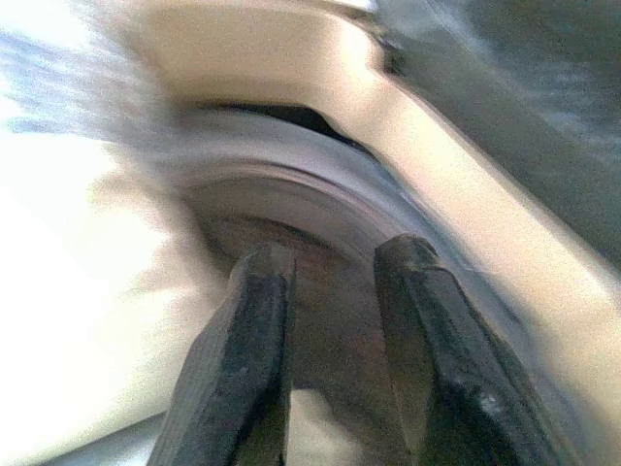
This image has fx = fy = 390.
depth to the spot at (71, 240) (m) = 0.110
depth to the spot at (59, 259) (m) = 0.105
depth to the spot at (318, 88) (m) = 0.413
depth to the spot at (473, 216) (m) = 0.366
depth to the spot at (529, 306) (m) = 0.356
